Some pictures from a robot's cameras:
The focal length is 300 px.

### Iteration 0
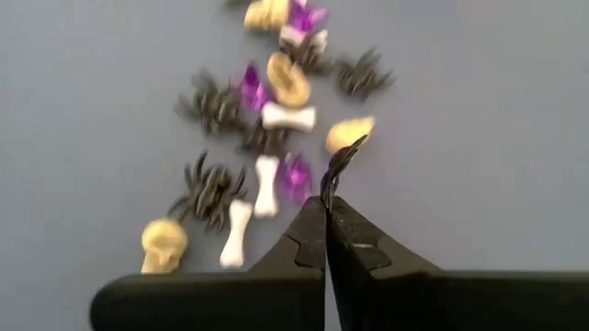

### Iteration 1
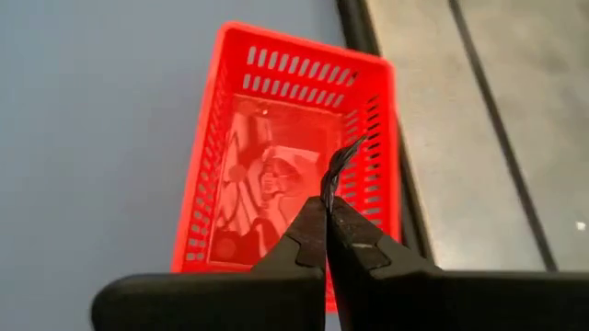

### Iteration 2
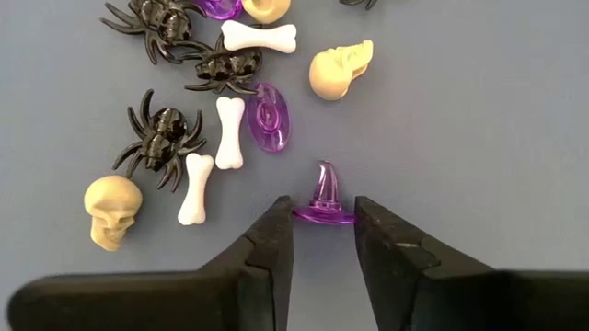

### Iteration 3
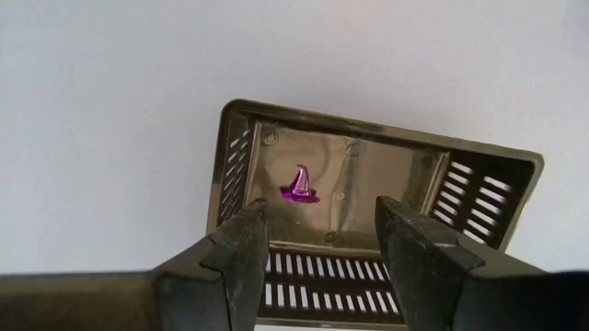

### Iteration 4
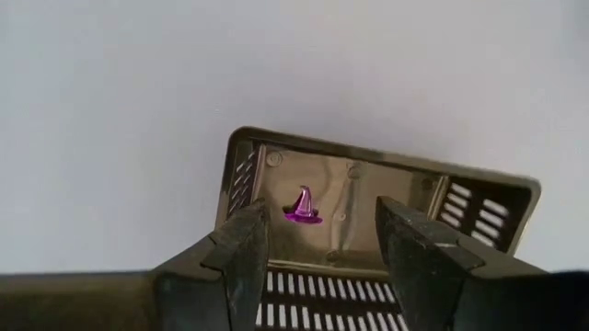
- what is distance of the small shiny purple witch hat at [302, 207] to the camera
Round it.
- Approximately 0.19 m
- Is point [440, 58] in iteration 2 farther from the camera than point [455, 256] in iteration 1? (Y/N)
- N
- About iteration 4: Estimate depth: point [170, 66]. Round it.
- Approximately 0.16 m
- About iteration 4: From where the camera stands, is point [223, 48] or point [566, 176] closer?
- Point [223, 48]
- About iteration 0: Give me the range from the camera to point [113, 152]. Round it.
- Approximately 0.13 m
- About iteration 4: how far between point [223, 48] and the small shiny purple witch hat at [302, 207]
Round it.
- Approximately 0.10 m
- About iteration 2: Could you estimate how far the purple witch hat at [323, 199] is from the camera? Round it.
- Approximately 0.11 m
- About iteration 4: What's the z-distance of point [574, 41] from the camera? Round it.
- Approximately 0.18 m
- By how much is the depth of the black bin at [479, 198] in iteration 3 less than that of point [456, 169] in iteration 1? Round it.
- 1.11 m
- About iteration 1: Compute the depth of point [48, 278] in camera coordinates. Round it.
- Approximately 0.17 m
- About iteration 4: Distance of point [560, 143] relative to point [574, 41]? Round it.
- Approximately 0.06 m
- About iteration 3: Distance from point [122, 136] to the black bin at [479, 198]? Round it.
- Approximately 0.20 m
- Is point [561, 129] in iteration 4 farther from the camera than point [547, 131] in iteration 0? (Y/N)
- Y
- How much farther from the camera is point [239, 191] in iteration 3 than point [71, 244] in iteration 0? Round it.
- 0.06 m
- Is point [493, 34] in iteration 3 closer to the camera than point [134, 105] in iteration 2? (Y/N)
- N
